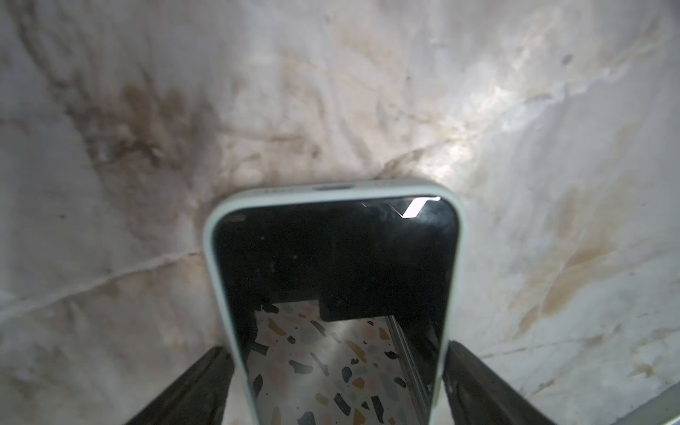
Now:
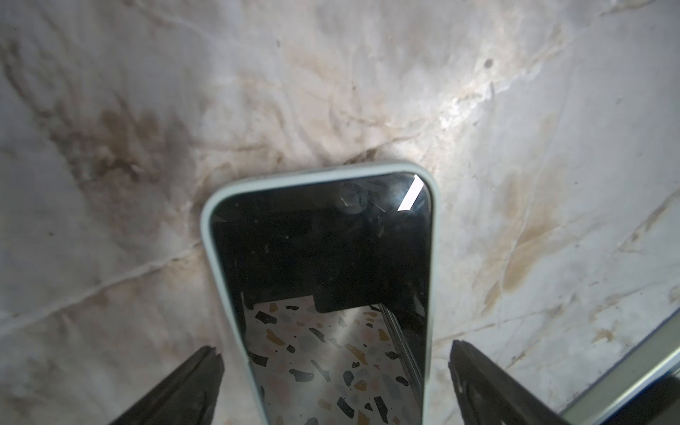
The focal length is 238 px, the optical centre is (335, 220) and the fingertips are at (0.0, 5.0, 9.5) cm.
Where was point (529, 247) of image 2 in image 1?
[578, 271]
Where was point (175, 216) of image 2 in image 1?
[195, 208]
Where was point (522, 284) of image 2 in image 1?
[564, 309]
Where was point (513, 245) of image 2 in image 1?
[560, 268]
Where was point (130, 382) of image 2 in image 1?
[137, 375]
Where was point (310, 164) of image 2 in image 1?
[348, 162]
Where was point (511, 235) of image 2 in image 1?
[561, 256]
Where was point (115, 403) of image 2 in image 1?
[120, 394]
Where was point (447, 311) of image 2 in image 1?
[477, 331]
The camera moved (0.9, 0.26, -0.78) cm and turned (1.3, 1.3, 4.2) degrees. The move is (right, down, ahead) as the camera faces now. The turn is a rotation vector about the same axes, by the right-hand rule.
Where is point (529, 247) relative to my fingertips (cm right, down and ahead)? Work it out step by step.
In image 1: (578, 271)
Lens distortion: small
Corrected for the turn = (578, 271) rotated by (-1.3, -1.3, -4.2) degrees = (571, 258)
Parallax in x = 571 - 529 = 42 px
Pixels from centre = 571 - 335 = 236 px
Depth = (focal length · move right - pixels from centre · move ahead) / parallax = (238 · 0.9 - 236 · (-0.78)) / 42 = (214.2 - (-184.08)) / 42 = 398.28 / 42 = 9.5 cm
Right of the camera = (x - centre x) · depth / focal length = (529 - 335) · 9.5 / 238 = 7.7 cm
Down from the camera = (y - centre y) · depth / focal length = (247 - 220) · 9.5 / 238 = 1.1 cm
From the fingertips = (right, down, depth) - fingertips = (7.7, 1.1, 9.5) - (0.0, 5.0, 9.5) = (7.7, -3.9, 0.0) cm
Is that point where the fingertips would close? no
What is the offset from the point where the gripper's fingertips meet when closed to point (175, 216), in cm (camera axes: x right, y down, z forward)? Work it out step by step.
In image 1: (195, 208)
Lens distortion: small
Corrected for the turn = (195, 208) rotated by (-1.3, -1.3, -4.2) degrees = (187, 224)
Parallax in x = 187 - 175 = 12 px
Pixels from centre = 187 - 335 = -148 px
Depth = (focal length · move right - pixels from centre · move ahead) / parallax = (238 · 0.9 - (-148) · (-0.78)) / 12 = (214.2 - 115.44) / 12 = 98.76 / 12 = 8.2 cm
Right of the camera = (x - centre x) · depth / focal length = (175 - 335) · 8.2 / 238 = -5.5 cm
Down from the camera = (y - centre y) · depth / focal length = (216 - 220) · 8.2 / 238 = -0.1 cm
From the fingertips = (right, down, depth) - fingertips = (-5.5, -0.1, 8.2) - (0.0, 5.0, 9.5) = (-5.5, -5.1, -1.3) cm
Is that point where the fingertips would close? no
